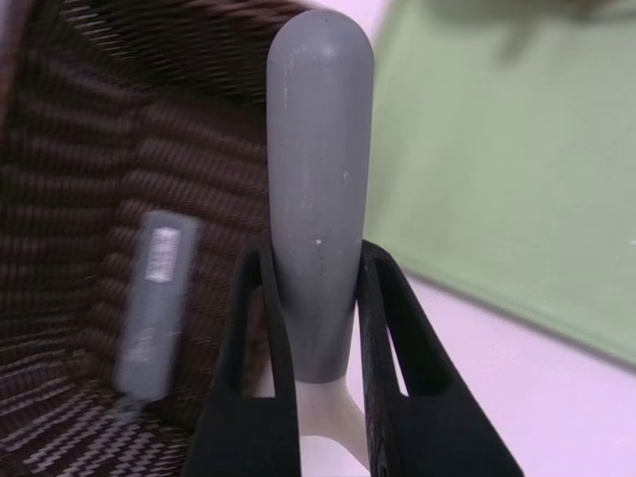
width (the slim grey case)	4 centimeters
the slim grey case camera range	32 centimeters
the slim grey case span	15 centimeters
